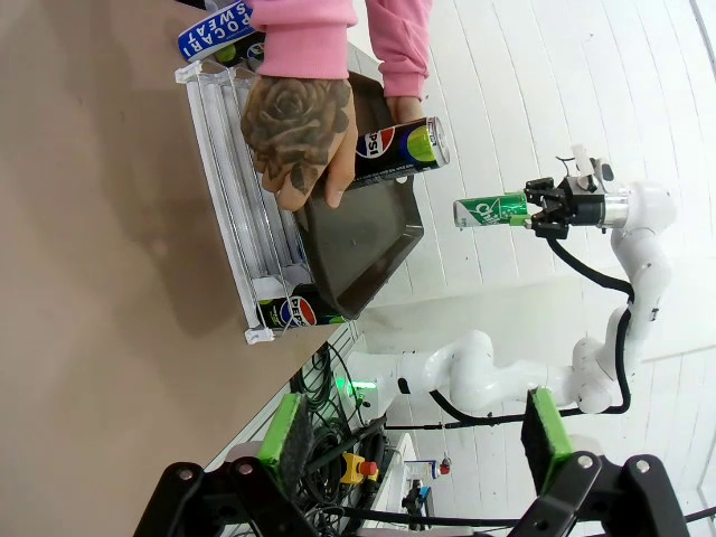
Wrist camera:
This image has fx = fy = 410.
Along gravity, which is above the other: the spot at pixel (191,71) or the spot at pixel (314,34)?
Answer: the spot at pixel (314,34)
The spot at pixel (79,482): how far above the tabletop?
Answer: 0.0 cm
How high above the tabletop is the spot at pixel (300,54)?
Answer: 22.2 cm
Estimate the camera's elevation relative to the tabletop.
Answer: 35.6 cm
